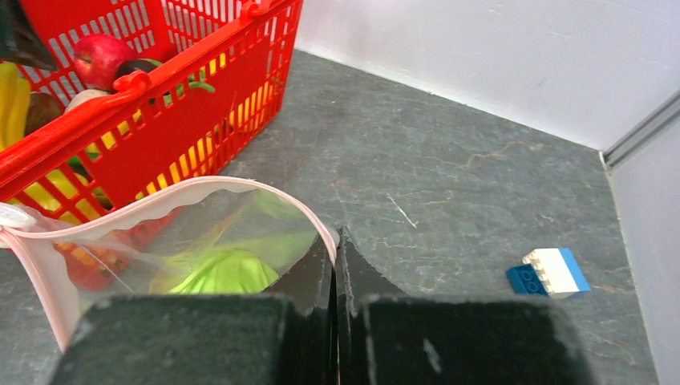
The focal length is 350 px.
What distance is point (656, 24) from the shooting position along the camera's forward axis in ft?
1.771

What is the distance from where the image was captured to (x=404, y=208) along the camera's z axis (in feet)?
1.744

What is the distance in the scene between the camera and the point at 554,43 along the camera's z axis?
601 millimetres

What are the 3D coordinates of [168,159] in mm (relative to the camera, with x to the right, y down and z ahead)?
(-176, -36, 359)

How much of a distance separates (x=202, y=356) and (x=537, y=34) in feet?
2.403

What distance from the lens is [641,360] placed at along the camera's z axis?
455mm

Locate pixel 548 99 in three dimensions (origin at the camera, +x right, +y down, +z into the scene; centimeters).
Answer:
(41.2, -18.4, 67.6)

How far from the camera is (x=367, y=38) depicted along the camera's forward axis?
0.694 meters

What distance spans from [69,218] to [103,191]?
0.033 meters

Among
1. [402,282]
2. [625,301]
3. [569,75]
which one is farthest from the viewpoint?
[569,75]

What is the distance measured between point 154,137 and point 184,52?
0.082 metres

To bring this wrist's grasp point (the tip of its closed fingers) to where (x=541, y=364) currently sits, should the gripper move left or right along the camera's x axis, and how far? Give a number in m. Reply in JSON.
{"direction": "right", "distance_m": 0.019}

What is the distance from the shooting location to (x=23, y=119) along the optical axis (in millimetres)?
389

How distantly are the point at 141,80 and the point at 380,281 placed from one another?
10.01 inches

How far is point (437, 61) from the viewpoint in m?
0.686

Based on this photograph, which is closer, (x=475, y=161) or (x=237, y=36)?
(x=237, y=36)

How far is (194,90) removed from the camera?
1.101ft

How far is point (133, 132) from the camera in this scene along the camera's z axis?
287mm

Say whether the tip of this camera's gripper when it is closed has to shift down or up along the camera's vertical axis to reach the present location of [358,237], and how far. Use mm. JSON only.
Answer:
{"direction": "down", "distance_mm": 45}

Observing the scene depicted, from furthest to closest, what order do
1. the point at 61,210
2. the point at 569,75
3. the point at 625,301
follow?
the point at 569,75 > the point at 625,301 > the point at 61,210

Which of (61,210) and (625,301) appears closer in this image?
(61,210)

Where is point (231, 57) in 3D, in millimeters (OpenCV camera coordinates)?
(-113, -145, 366)

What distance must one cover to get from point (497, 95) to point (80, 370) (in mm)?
785

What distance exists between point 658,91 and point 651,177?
15.3 centimetres

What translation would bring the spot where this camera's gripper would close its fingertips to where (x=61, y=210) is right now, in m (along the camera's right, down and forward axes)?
(-0.212, -0.004, 0.115)

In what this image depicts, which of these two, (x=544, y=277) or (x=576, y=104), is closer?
(x=544, y=277)

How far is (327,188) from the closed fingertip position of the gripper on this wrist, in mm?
381
